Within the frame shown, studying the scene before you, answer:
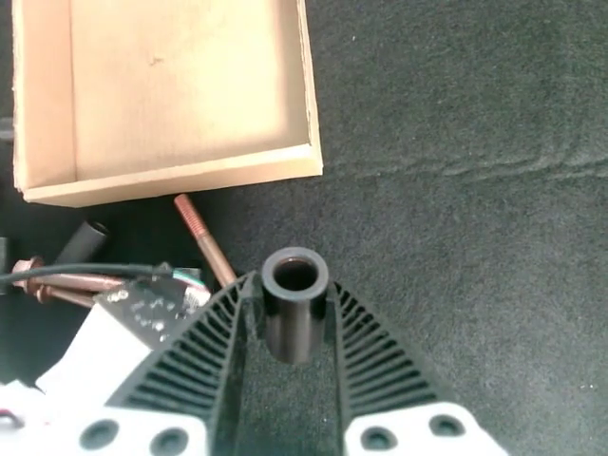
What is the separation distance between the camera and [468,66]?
23.8 centimetres

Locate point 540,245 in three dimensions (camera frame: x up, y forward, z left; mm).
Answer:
(-9, 220, -115)

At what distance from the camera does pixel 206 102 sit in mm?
254

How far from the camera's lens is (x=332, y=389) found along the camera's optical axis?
0.745 feet

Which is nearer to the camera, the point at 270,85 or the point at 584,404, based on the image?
the point at 584,404

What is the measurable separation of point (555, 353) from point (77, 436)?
21.3 cm

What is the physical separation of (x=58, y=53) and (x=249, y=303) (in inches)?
8.81

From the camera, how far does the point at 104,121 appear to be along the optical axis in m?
0.26

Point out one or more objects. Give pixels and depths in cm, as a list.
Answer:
- black cylindrical sleeve [294,308]: 11.9 cm

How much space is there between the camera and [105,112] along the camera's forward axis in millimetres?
262

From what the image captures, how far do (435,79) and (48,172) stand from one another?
22.0 centimetres

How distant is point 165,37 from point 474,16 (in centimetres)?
18.3

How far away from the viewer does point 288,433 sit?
0.23 m

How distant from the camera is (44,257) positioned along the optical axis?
0.26 meters

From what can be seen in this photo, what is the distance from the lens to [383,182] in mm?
235

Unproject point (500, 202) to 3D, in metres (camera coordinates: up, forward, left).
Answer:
(0.013, 0.225, -0.097)
